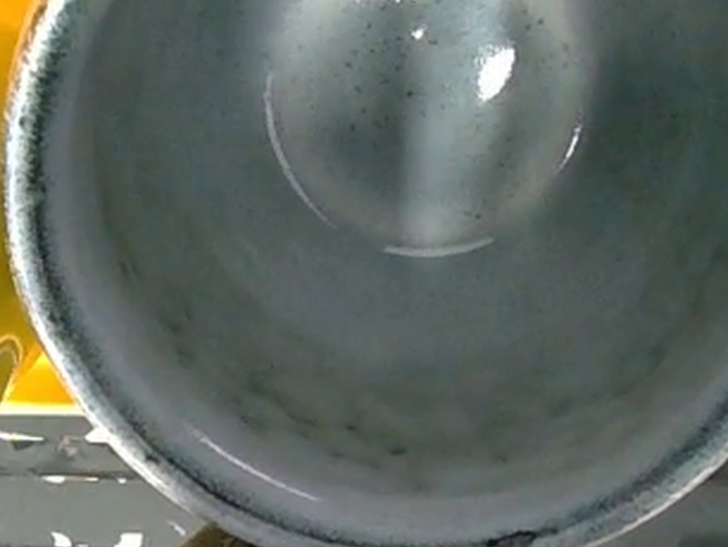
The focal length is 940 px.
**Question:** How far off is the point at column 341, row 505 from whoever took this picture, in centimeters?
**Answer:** About 9.7 cm

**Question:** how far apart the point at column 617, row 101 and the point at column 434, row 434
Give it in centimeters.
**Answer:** About 4.7 cm

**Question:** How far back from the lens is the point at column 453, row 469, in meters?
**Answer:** About 0.101 m

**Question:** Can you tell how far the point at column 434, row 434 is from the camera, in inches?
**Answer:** About 4.2 in

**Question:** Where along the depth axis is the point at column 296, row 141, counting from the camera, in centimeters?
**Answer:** About 12.8 cm

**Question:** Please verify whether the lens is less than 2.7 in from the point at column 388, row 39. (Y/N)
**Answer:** N

